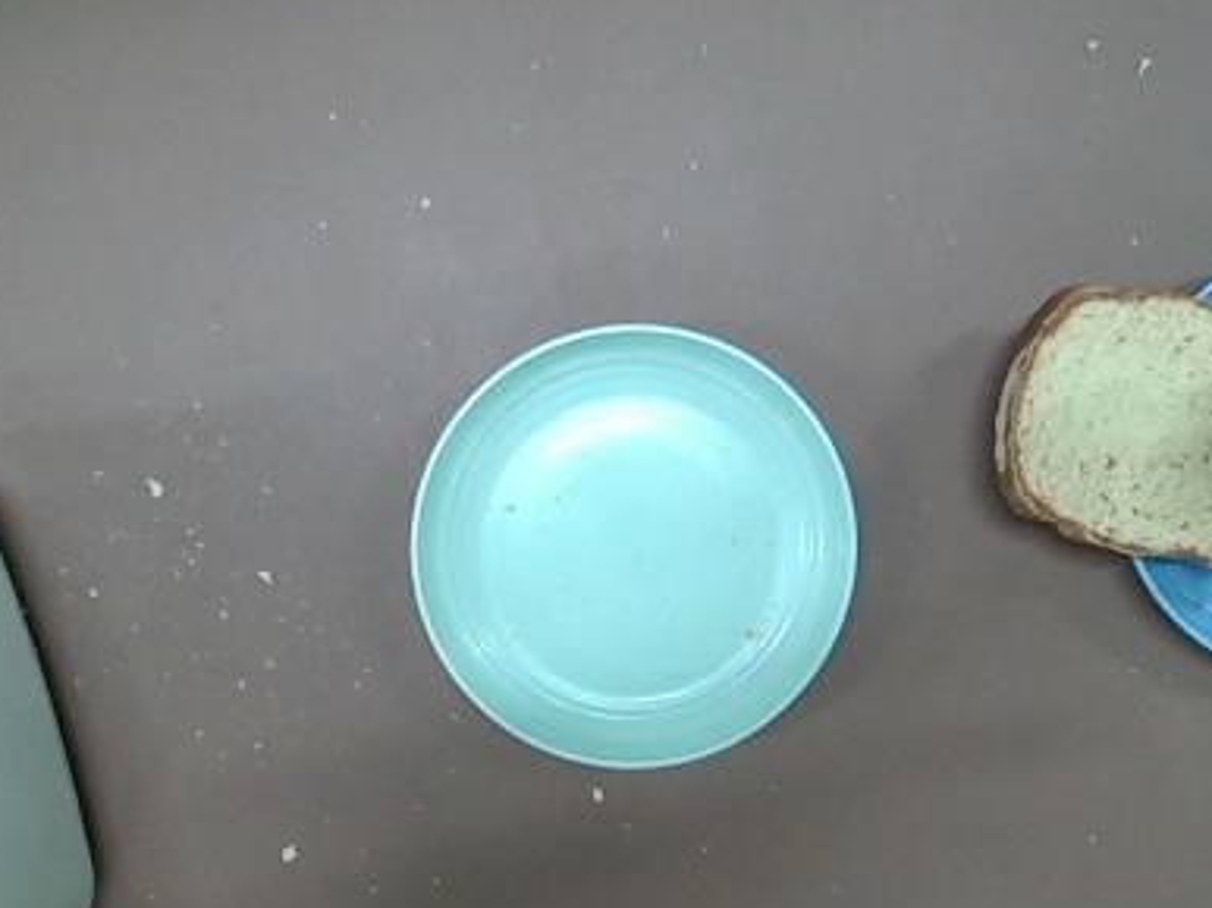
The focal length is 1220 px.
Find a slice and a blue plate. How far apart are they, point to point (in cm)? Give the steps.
Slice: pixel (1141, 397), depth ≈ 50.1 cm
Blue plate: pixel (632, 516), depth ≈ 55.8 cm
Gap in the image plane ≈ 21.2 cm
Depth gap = 55.8 − 50.1 = 5.7 cm
Total distance = √(gap in the image plane² + depth gap²) = √(21.2² + 5.7²) = 22.0 cm
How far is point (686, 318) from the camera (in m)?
0.553
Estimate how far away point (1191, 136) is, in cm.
53.9
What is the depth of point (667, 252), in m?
0.550
